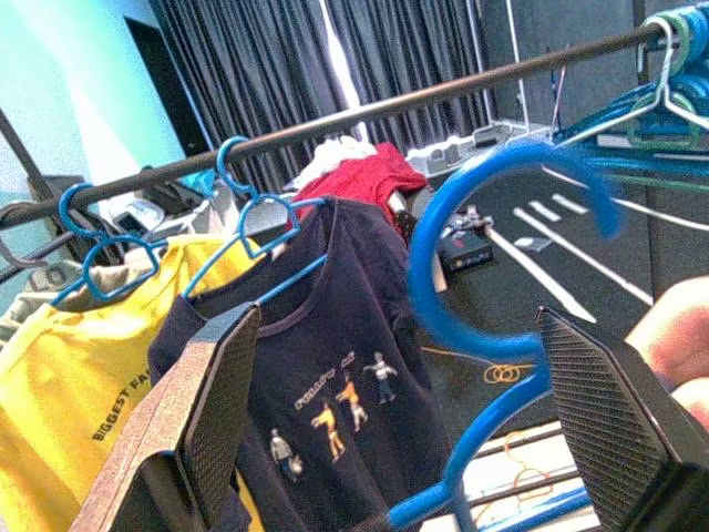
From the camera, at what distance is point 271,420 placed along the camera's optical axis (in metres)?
0.499

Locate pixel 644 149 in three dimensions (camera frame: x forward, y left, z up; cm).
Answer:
(50.9, -32.9, 12.6)

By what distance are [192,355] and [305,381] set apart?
0.447 m

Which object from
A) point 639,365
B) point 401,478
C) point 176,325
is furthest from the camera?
point 401,478

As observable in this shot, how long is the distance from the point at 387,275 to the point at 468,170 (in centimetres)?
43.0

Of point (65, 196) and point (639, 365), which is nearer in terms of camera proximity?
point (639, 365)

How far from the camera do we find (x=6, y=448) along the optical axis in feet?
1.416

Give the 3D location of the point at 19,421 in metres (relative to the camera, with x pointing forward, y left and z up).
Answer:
(0.435, 0.327, -0.157)

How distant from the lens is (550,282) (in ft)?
5.081

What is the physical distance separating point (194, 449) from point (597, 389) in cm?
7.2

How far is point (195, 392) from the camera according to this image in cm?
7.5

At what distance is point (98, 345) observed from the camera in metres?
0.476

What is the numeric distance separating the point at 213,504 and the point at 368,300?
0.462 meters

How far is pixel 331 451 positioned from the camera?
0.547 metres

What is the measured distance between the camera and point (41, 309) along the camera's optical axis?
1.465 feet

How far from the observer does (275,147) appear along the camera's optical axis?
441 millimetres

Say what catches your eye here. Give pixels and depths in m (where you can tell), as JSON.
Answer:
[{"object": "dark rail", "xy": [388, 104], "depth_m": 0.432}, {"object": "blue hook", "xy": [424, 258]}]

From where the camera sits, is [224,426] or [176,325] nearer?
[224,426]
